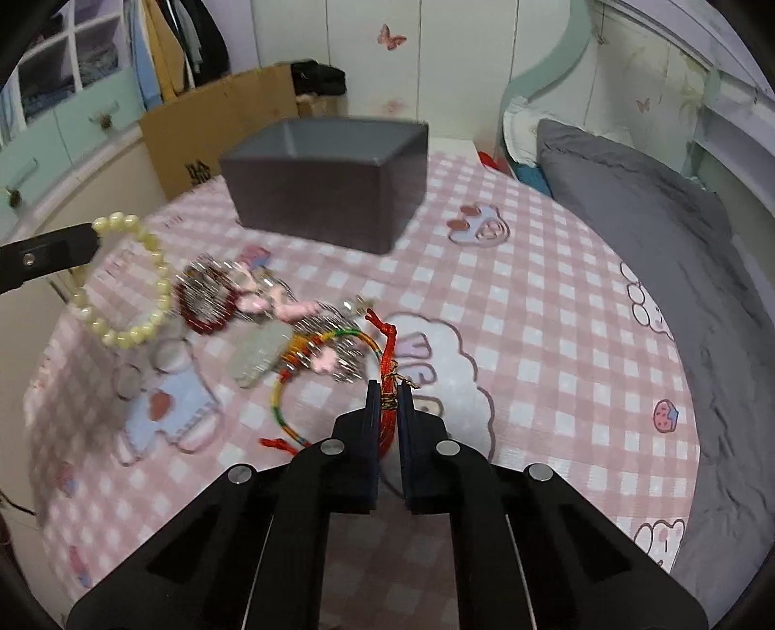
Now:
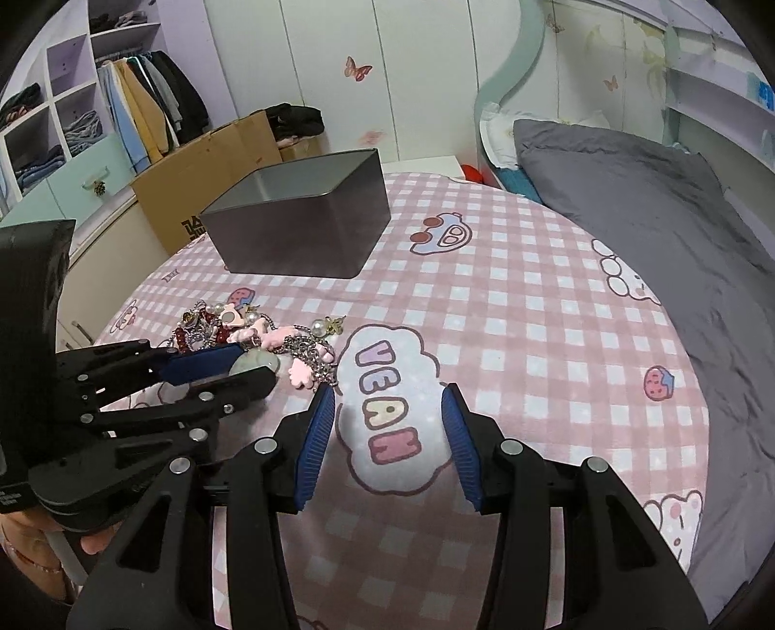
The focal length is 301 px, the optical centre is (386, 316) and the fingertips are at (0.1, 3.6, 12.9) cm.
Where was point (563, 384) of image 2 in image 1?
[589, 405]
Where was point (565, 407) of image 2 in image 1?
[589, 428]
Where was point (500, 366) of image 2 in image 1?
[535, 378]
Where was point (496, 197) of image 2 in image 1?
[533, 198]
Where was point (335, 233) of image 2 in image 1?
[377, 206]
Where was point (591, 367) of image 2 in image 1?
[613, 392]
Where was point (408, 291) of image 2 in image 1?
[445, 282]
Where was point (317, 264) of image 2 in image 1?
[345, 234]
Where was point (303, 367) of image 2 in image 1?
[325, 349]
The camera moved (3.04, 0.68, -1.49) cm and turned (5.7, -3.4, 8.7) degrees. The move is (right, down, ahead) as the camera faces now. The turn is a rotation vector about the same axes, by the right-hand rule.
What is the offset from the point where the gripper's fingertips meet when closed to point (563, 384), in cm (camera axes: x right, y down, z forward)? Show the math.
Same point in image 1: (589, 405)
Lens distortion: too large to triangulate
Estimated depth ≈ 12.9 cm
Right of the camera ≈ 8.9 cm
Down from the camera ≈ 3.4 cm
From the fingertips = (right, down, depth) - fingertips = (8.9, 3.4, 12.9) - (0.1, 3.6, 12.9) = (8.8, -0.2, 0.0) cm
Is that point where the fingertips would close? no
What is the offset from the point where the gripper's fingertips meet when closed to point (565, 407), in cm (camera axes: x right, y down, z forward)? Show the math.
Same point in image 1: (589, 428)
Lens distortion: too large to triangulate
Estimated depth ≈ 12.0 cm
Right of the camera ≈ 8.5 cm
Down from the camera ≈ 4.4 cm
From the fingertips = (right, down, depth) - fingertips = (8.5, 4.4, 12.0) - (0.1, 3.6, 12.9) = (8.4, 0.8, -0.9) cm
Is that point where the fingertips would close? no
